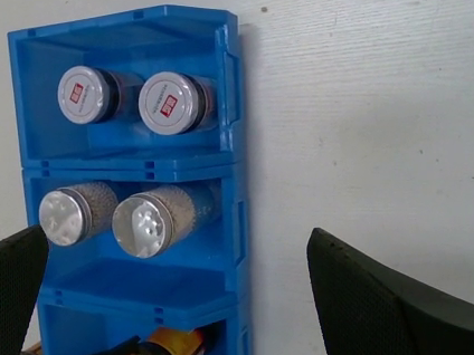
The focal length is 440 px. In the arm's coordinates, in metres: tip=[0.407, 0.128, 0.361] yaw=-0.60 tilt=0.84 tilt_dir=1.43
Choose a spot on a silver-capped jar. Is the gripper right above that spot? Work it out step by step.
Silver-capped jar: pixel (153, 219)
Where the gripper would land: (336, 158)
Error right in the image ≈ -0.129 m
Error up in the image ≈ -0.048 m
Image right, in the arm's axes = (cos(yaw), sin(yaw)) = (cos(-0.60), sin(-0.60)) = (0.825, -0.565)
Image up, in the arm's axes = (-sin(yaw), cos(yaw)) = (0.565, 0.825)
Move = error right · image right + error up · image up = -0.129 · (0.825, -0.565) + (-0.048) · (0.565, 0.825) = (-0.134, 0.033) m
Goal = tip + move = (0.407, 0.128) + (-0.134, 0.033) = (0.273, 0.161) m
Length of the move = √((-0.134)² + 0.033²) = 0.138 m
Lined up (within 0.02 m)? 0.138 ≥ 0.02, so no
